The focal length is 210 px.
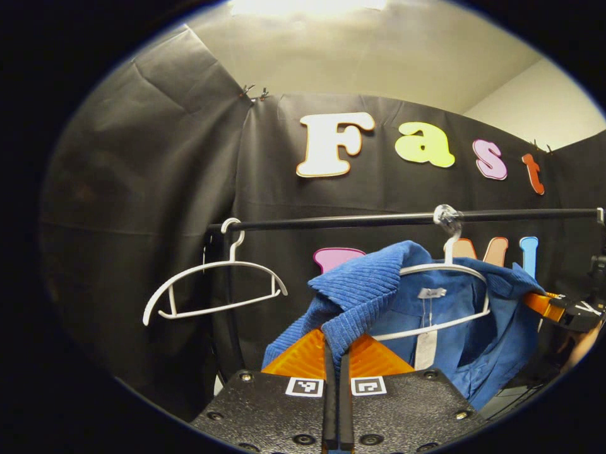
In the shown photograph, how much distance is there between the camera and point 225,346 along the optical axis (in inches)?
20.73

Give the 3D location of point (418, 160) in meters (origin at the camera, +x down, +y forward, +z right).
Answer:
(-0.253, 0.548, 0.369)

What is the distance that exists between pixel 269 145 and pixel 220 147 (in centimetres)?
17.3

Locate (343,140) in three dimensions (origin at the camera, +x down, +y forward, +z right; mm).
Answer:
(-325, 598, 122)

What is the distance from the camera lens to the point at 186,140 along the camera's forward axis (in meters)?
0.41

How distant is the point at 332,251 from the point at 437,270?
1.176ft

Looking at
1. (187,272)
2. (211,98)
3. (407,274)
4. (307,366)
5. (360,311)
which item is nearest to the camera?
(307,366)

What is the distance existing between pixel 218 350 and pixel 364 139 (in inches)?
37.58

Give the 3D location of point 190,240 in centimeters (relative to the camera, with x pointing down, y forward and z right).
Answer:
(3.6, 45.0, -28.3)

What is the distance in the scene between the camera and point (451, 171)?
1.708 feet

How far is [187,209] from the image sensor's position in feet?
1.47

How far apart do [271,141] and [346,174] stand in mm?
303

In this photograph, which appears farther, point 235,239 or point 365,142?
point 365,142

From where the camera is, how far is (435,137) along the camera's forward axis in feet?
1.80

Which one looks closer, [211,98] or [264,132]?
[211,98]

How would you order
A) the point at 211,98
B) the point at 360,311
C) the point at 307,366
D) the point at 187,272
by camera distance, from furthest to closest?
1. the point at 211,98
2. the point at 187,272
3. the point at 360,311
4. the point at 307,366

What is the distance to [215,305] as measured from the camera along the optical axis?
0.55 m

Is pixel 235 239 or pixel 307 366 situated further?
pixel 235 239

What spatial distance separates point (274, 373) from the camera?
2.82 inches

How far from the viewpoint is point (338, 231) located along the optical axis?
1.819 ft

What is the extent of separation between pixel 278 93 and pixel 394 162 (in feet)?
2.13

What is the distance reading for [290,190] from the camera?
1.962ft

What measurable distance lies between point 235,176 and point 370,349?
0.64 m
